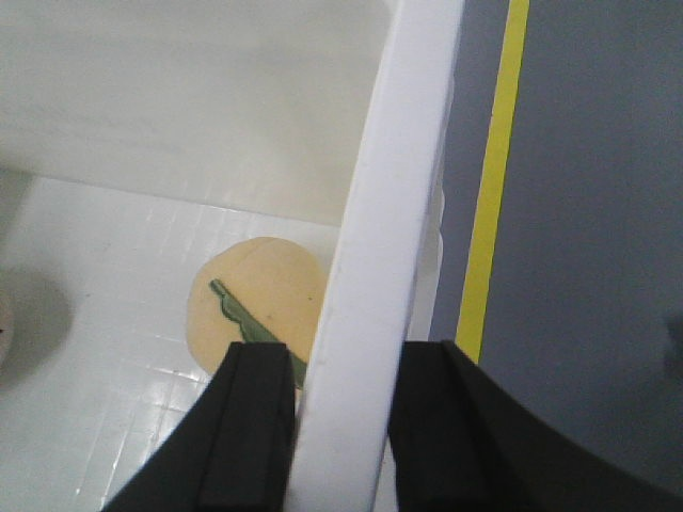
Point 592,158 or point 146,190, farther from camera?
Point 592,158
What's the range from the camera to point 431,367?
Around 10 cm
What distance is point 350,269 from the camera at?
Around 11 cm
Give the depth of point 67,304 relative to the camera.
Around 36 cm
